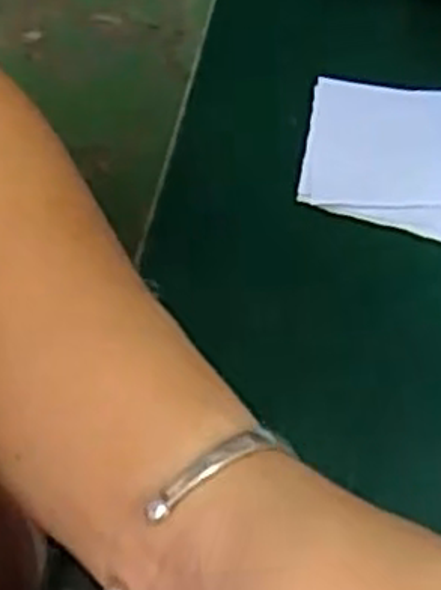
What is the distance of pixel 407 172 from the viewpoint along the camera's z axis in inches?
14.20

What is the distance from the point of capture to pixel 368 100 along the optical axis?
0.379 m

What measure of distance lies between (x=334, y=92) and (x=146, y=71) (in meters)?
0.976

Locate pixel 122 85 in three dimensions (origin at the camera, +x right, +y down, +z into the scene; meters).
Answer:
(-0.134, -0.286, 1.324)

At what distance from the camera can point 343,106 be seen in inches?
14.91

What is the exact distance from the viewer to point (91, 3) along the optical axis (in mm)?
1429

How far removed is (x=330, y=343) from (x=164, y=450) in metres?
0.106

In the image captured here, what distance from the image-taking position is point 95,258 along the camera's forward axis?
276 millimetres

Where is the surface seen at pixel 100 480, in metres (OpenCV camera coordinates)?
(-0.028, 0.044, 0.248)

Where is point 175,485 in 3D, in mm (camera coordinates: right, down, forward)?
(-10, 43, 235)

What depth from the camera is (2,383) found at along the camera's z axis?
0.268m

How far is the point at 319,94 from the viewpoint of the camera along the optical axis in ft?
1.252

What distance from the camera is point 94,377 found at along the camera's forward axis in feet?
0.841

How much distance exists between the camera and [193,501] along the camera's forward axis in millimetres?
232
